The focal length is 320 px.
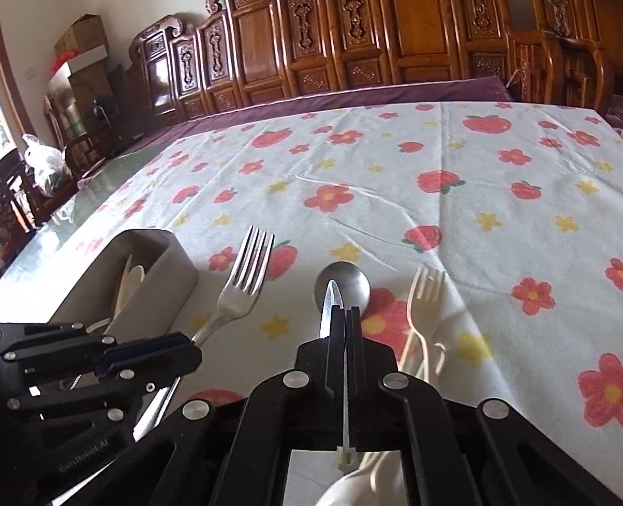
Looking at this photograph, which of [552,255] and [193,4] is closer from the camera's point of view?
[552,255]

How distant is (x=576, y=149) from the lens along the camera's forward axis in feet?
0.994

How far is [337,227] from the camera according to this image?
0.313 metres

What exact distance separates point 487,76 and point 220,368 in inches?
47.23

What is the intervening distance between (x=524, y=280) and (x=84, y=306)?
430mm

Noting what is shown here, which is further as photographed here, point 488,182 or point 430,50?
point 430,50

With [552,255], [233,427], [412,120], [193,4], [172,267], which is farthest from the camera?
[193,4]

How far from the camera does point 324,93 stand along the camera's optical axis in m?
1.180

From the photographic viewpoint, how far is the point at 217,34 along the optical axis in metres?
1.225

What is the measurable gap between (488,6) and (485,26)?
0.279 ft

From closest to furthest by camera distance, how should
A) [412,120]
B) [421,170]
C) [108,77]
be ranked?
[421,170], [412,120], [108,77]

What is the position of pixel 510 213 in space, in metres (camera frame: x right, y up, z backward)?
(0.188, 0.036, -0.259)

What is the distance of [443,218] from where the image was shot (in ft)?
0.922

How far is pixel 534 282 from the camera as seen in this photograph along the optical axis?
19.9 centimetres

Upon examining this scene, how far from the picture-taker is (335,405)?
75mm

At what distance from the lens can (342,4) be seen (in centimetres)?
96.6

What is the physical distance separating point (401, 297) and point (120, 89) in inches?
87.97

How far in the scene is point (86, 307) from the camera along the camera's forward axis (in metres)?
0.290

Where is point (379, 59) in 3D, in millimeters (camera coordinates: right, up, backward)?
(243, 731, -1028)

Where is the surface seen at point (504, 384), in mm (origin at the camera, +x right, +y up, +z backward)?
(115, -83, -156)

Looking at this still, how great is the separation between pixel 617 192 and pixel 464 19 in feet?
3.223

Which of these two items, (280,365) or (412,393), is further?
(280,365)

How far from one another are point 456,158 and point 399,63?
2.930 feet
